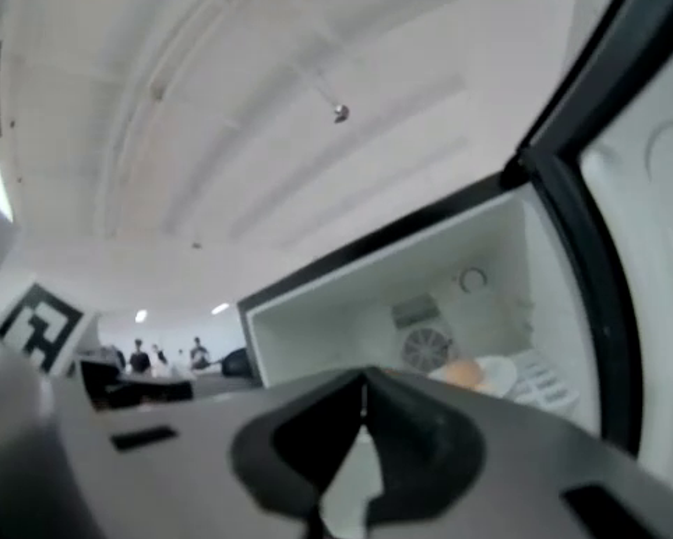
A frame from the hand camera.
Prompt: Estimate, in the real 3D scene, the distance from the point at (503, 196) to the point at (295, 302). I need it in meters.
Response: 0.263

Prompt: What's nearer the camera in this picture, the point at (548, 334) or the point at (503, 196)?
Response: point at (503, 196)

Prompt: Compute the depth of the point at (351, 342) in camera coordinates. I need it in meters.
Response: 0.450

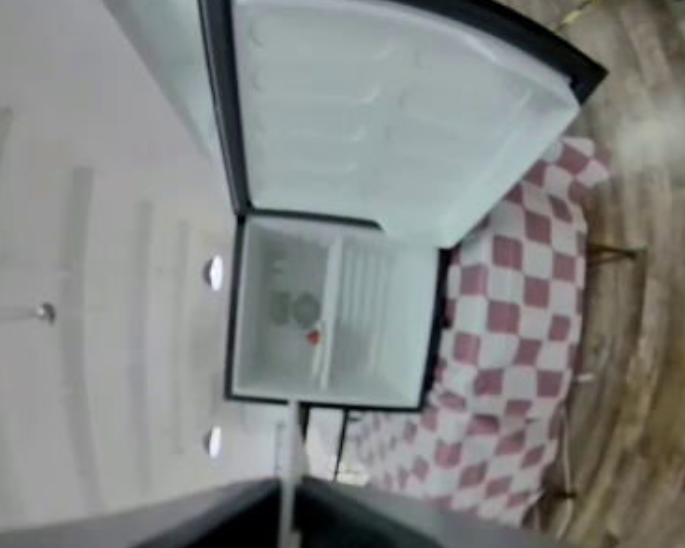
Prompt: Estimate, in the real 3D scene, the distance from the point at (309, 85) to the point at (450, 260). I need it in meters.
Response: 0.488

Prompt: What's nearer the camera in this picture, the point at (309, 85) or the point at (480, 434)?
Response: point at (309, 85)

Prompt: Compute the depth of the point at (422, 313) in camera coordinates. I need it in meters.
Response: 0.667

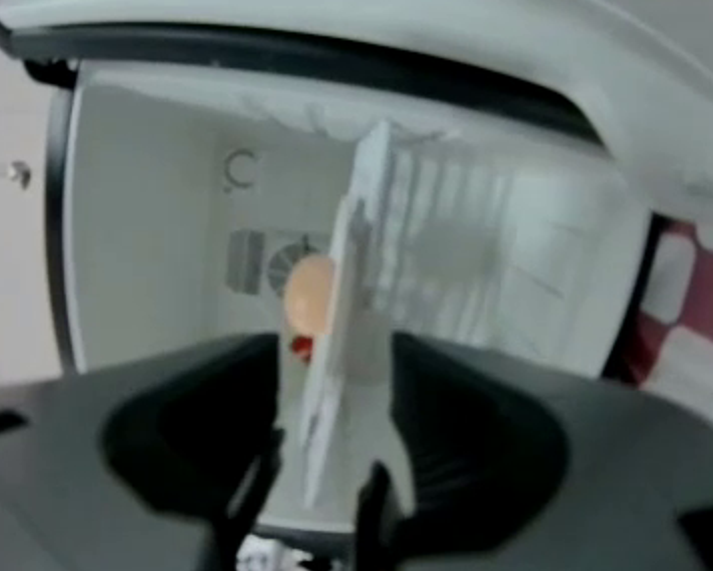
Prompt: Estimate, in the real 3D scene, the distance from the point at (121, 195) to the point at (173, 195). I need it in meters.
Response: 0.078

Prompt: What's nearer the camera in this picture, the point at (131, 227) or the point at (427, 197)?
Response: point at (131, 227)

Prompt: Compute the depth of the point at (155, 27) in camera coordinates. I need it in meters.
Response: 0.067

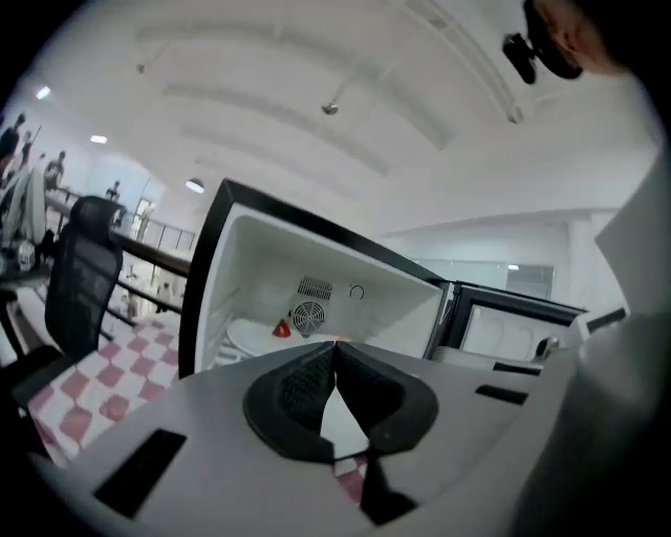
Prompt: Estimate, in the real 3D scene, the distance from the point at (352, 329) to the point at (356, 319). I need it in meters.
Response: 0.034

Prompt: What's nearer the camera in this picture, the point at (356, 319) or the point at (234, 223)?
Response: point at (234, 223)

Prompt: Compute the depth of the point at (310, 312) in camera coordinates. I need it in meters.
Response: 0.386

